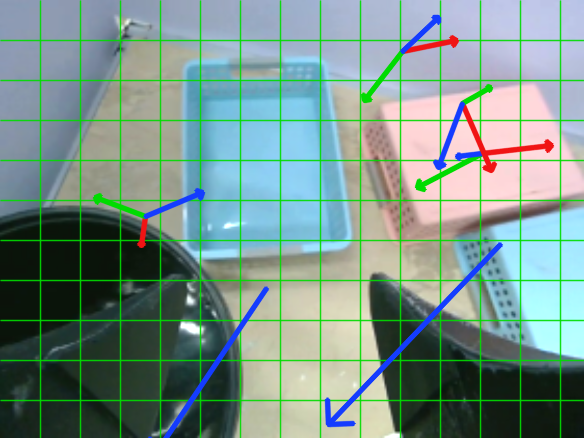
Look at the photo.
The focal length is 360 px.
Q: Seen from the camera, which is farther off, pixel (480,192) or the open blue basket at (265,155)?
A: open blue basket at (265,155)
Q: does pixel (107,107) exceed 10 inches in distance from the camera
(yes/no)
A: yes
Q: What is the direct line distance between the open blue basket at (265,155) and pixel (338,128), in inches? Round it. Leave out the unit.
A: 5
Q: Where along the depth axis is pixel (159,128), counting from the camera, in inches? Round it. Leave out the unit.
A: 22
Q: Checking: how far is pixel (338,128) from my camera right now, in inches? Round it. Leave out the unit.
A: 24
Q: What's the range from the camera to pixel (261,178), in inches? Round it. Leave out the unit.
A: 22
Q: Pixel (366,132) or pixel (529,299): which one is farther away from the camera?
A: pixel (366,132)
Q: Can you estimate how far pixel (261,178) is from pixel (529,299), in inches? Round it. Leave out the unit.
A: 16
